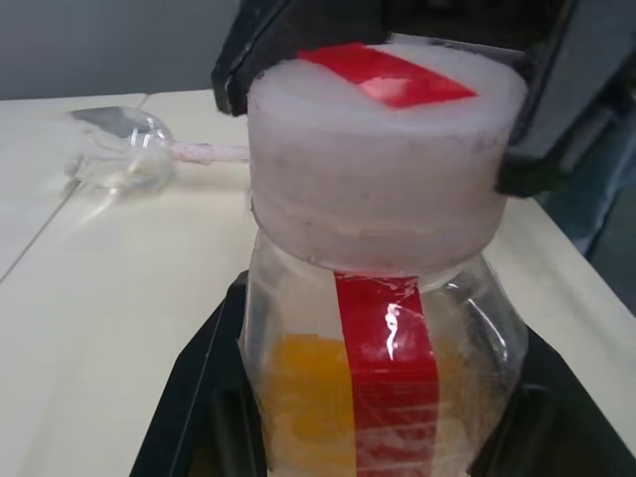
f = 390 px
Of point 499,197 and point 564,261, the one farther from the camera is point 564,261.
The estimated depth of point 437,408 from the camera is 58 millimeters.
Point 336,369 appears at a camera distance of 56 millimeters.
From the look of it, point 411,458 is 61 millimeters from the camera.
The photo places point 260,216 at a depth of 60 millimeters.
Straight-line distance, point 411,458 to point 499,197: 42 millimeters.
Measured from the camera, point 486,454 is 63 millimeters away.
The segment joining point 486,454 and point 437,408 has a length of 15 millimeters.
